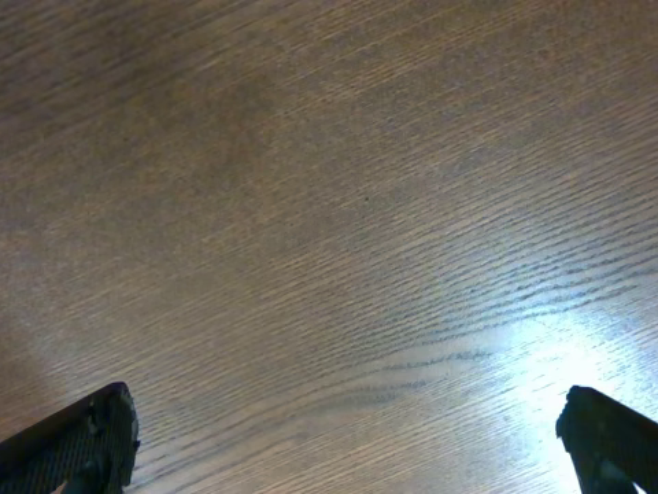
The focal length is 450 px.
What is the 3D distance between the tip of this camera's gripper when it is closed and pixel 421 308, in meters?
0.116

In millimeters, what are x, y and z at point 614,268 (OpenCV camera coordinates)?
(134, 10, 202)

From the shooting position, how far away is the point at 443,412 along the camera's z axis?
8.47 inches

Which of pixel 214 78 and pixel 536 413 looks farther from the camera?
pixel 536 413

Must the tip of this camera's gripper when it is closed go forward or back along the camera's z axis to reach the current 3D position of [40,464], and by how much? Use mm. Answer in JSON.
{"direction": "back", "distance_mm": 26}

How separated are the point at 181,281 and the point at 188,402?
0.193ft

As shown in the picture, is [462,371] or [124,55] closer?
[124,55]

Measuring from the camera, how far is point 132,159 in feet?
0.618

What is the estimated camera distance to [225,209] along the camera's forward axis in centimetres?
19.3

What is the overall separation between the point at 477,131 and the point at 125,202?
0.504 ft

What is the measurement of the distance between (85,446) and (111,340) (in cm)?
13.6

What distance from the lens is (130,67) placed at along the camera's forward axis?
0.181m

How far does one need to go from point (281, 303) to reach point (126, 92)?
109 mm

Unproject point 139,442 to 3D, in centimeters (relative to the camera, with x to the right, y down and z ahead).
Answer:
(-9.0, 9.3, 21.5)

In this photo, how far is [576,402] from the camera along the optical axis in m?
0.088

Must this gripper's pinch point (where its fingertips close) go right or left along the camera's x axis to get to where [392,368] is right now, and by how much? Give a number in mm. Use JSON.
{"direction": "right", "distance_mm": 27}

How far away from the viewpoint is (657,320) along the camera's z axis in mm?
208

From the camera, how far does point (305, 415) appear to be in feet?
0.701

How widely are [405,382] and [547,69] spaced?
15.4 cm

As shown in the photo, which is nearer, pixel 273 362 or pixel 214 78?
pixel 214 78

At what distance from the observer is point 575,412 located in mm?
88

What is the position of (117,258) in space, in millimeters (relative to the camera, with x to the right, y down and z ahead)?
(-92, 5, 196)

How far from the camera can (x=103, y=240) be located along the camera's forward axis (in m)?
0.195

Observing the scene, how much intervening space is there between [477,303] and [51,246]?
0.625 ft

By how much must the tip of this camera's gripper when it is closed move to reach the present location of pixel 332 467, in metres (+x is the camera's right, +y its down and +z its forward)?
(-0.002, 0.074, 0.125)
